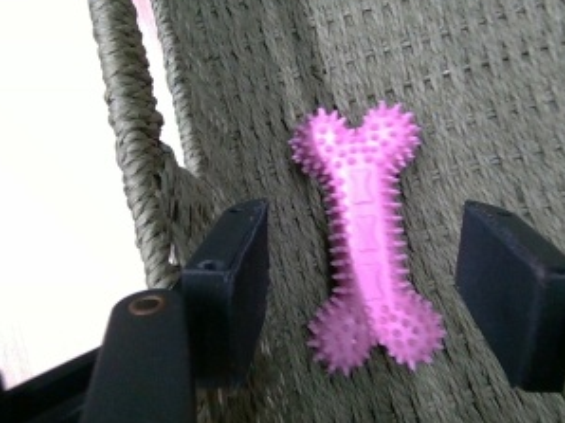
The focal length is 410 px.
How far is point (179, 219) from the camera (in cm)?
10.0
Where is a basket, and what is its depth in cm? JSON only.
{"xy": [554, 69], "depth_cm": 20.8}
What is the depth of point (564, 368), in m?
0.073
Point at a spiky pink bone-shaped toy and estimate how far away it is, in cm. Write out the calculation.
Position in the image: (376, 312)
Edge pixels: (357, 128), (377, 341)
Span in the image = √((377 − 357)² + (341 − 128)²) = 214 px
Actual span ≈ 9.2 cm
Depth = focal length × actual span / span in the image = 410 × 9.2 / 214 = 17.6 cm
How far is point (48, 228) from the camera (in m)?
0.223
